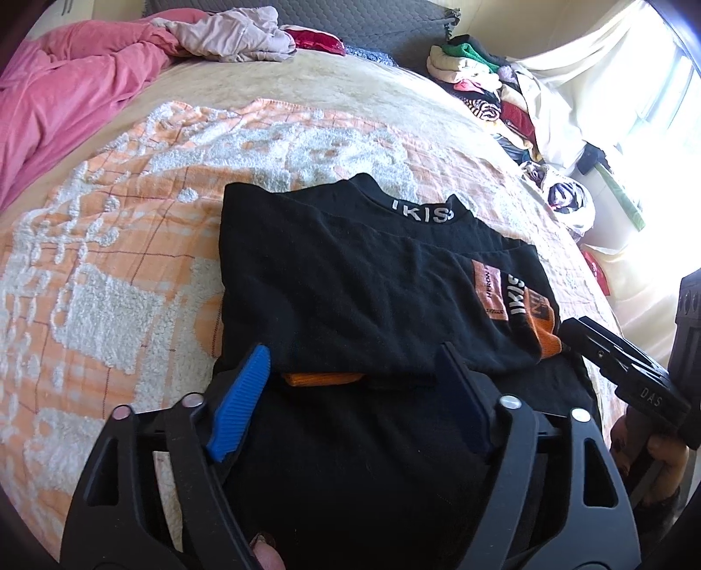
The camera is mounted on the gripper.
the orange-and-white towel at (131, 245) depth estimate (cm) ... 17
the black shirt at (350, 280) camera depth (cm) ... 19
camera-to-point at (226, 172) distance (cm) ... 24
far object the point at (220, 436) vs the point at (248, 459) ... point at (248, 459)
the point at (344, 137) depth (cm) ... 37
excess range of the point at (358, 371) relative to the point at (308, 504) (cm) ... 5
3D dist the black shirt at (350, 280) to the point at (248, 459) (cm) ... 13
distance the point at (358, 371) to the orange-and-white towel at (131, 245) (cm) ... 21
